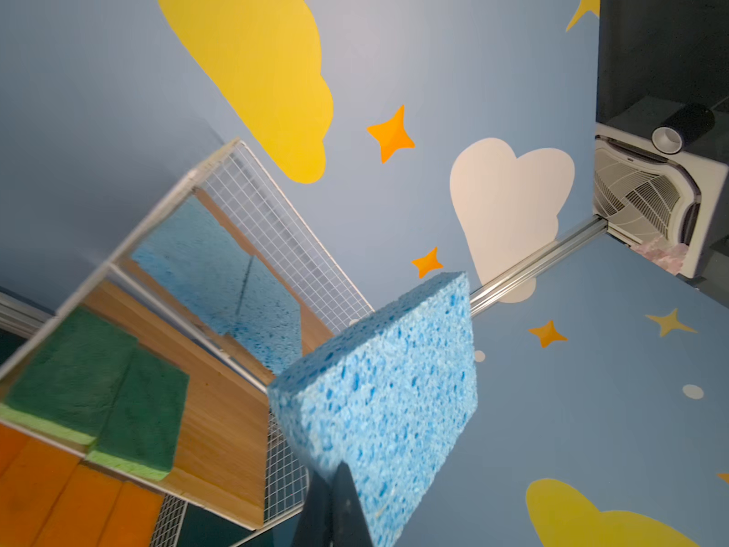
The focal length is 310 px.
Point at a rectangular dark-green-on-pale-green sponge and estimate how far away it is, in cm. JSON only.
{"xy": [134, 447], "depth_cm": 27.7}
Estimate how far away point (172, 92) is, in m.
0.342
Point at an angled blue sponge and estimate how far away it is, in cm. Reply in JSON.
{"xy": [268, 317], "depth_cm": 27.4}
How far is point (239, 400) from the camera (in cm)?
44.5
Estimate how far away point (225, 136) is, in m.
0.380
